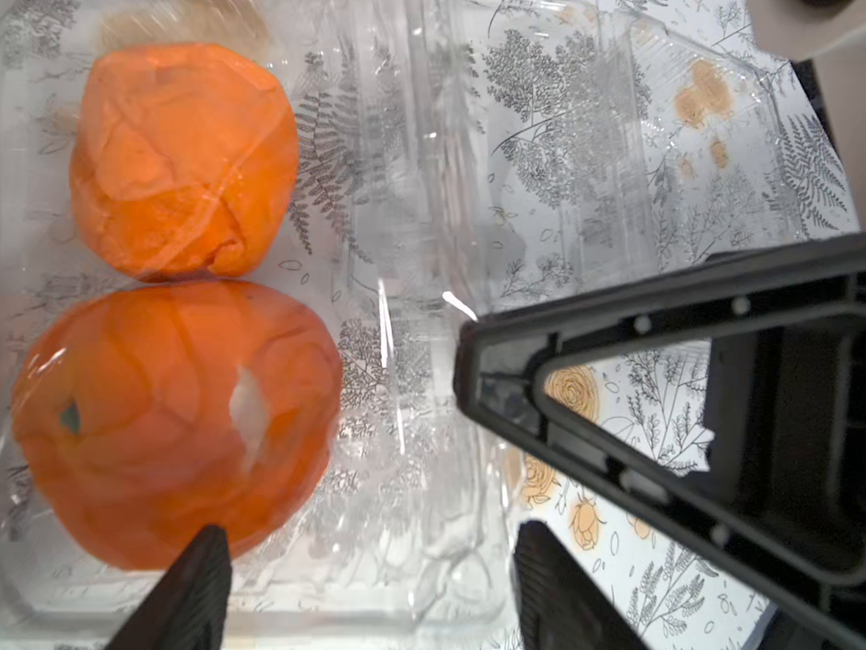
Moving forward 6 inches along where it's aimed, does the hand stay short of the orange near (184,165)? (Y/N) Answer: N.
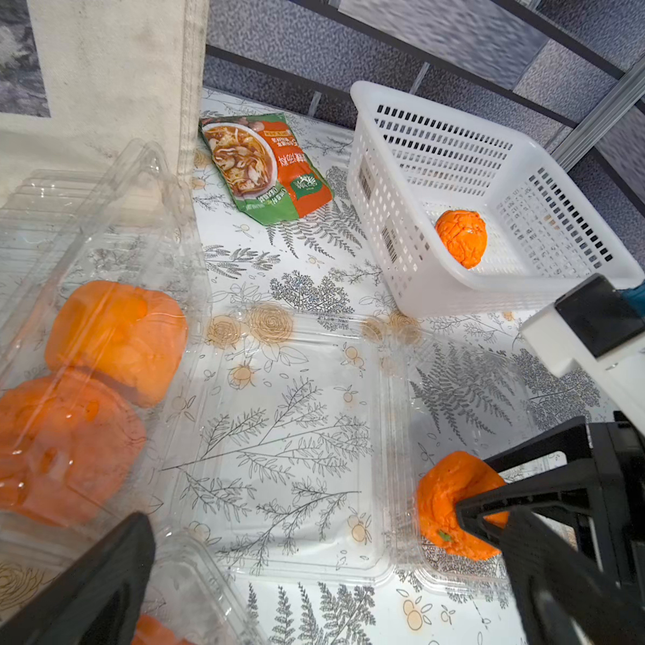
Moving forward 20 inches along where it's aimed, does the hand stay short of the green-and-orange packet? (Y/N) Answer: N.
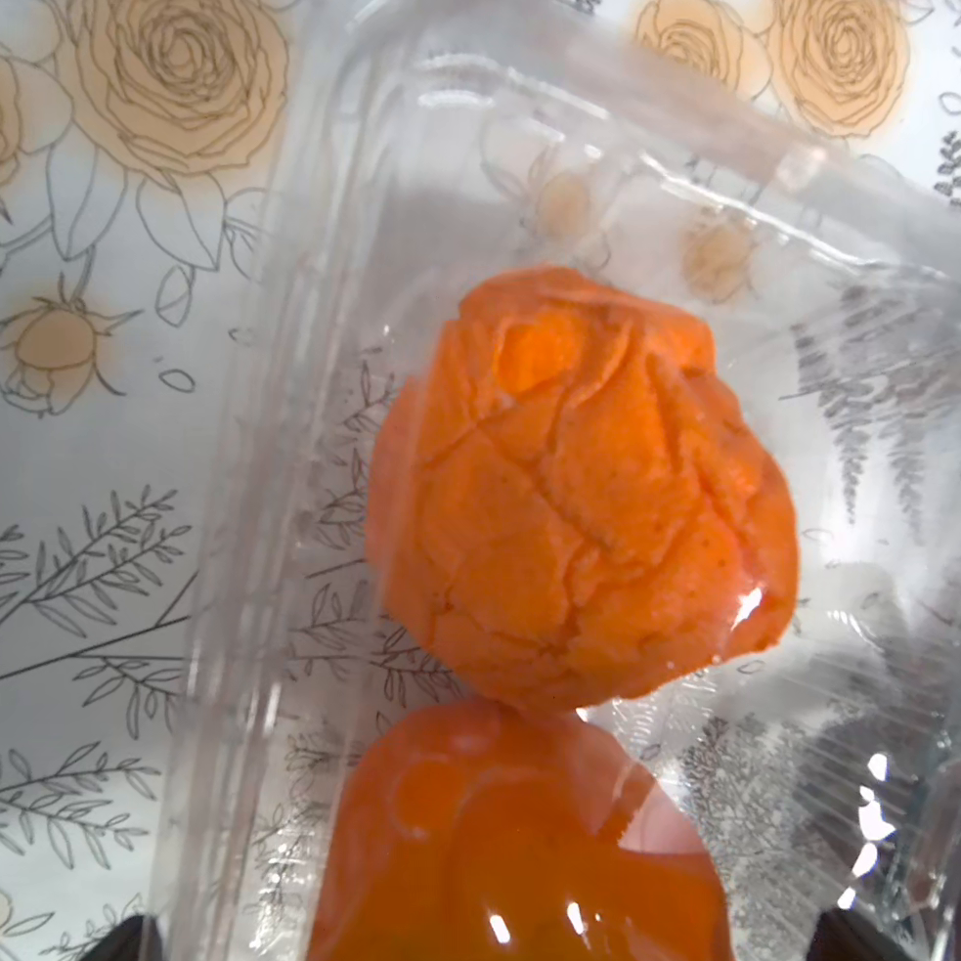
Moving forward 4.4 inches along where it's aimed, does the hand stay short of the container near (858,760)? (Y/N) Answer: N.
